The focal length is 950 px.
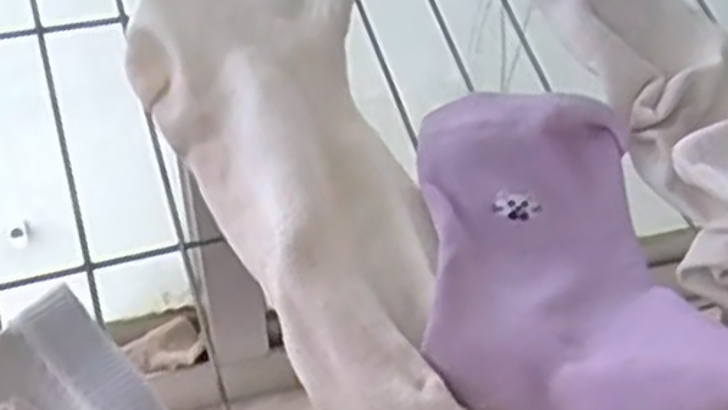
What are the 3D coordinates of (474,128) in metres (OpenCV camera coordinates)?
(0.040, -0.028, 0.345)

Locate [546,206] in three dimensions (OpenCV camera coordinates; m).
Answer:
(0.066, 0.001, 0.343)

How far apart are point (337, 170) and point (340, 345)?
7.1cm

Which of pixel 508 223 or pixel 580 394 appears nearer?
pixel 580 394

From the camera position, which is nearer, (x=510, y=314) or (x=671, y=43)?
(x=510, y=314)

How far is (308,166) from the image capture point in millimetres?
322

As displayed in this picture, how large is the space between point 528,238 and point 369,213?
0.058m

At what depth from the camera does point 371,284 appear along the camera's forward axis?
1.044ft

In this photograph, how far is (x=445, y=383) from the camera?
0.301 metres

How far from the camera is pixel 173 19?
326 mm

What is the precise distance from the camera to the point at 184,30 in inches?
12.83

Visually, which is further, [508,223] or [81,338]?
[508,223]

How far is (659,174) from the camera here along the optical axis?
14.02 inches

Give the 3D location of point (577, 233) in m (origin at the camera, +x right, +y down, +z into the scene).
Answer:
(0.077, 0.010, 0.342)

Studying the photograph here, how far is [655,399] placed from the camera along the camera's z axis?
0.293m

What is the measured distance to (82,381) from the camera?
0.959ft

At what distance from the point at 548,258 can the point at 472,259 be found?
0.031m

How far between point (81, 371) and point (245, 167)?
83mm

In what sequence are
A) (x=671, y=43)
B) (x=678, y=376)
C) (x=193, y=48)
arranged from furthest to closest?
1. (x=671, y=43)
2. (x=193, y=48)
3. (x=678, y=376)

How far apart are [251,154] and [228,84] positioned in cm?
2.6

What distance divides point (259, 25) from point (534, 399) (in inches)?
6.27

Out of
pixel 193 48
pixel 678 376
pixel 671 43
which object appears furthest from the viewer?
pixel 671 43

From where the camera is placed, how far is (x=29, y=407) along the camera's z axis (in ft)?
0.946
